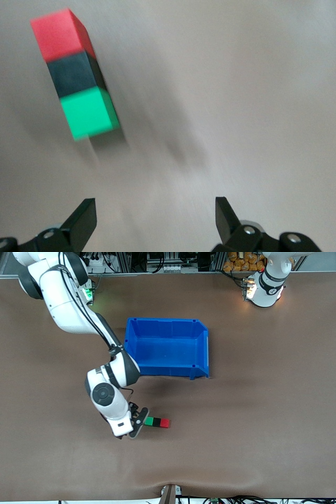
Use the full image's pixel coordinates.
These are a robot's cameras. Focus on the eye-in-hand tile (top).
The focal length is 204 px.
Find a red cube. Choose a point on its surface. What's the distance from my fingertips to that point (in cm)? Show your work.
Where the fingertips would meet: pixel (155, 200), depth ≈ 16.4 cm
Red cube: pixel (56, 34), depth ≈ 16.9 cm
Forward = object depth - fingertip depth = 16.9 - 16.4 = 0.5 cm
Right of the fingertips ≈ -8.3 cm
Down from the fingertips ≈ -13.7 cm
Distance = √(forward² + right² + down²) = √(0.5² + (-8.3)² + (-13.7)²) = 16.0 cm
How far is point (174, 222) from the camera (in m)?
0.221
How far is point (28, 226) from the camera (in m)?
0.212
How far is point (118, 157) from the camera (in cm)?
21.4
